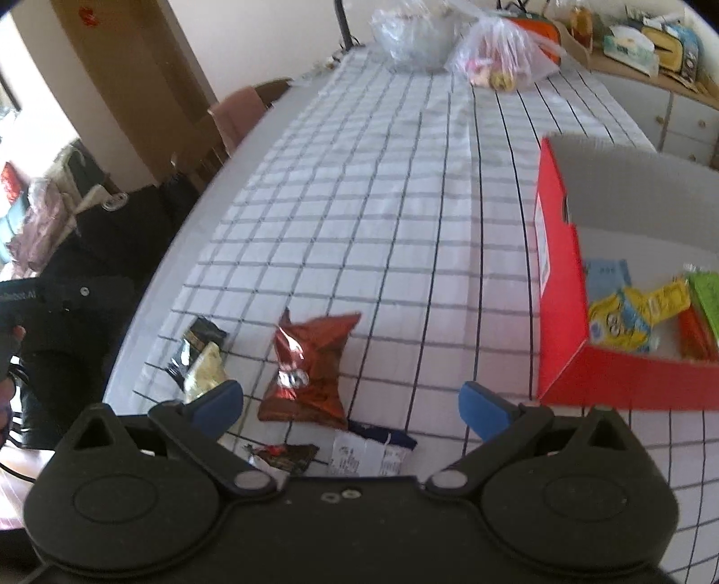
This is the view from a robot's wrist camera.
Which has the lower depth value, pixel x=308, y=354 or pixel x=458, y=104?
pixel x=308, y=354

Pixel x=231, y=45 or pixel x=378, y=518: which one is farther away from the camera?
pixel x=231, y=45

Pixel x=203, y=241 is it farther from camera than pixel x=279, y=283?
Yes

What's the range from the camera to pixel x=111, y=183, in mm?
1496

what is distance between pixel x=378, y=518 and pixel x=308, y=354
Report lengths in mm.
196

